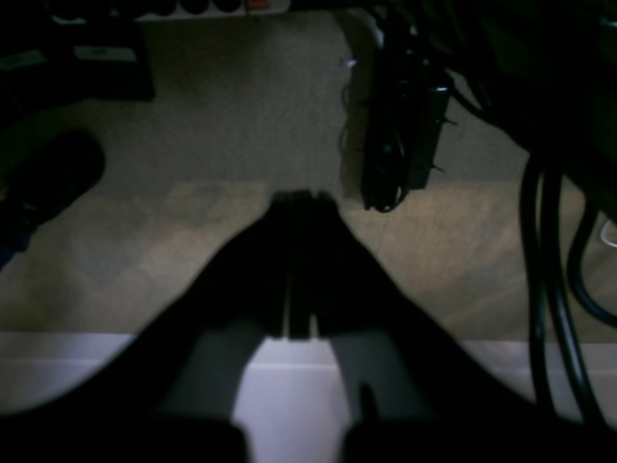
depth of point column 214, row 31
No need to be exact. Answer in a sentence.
The depth of point column 214, row 31 is 55 cm.
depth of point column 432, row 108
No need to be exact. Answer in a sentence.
The depth of point column 432, row 108 is 58 cm.
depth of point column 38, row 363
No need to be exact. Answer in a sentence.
The depth of point column 38, row 363 is 118 cm.
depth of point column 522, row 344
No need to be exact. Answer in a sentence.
The depth of point column 522, row 344 is 115 cm.
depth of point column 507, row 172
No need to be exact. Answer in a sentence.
The depth of point column 507, row 172 is 73 cm.
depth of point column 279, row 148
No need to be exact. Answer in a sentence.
The depth of point column 279, row 148 is 69 cm.
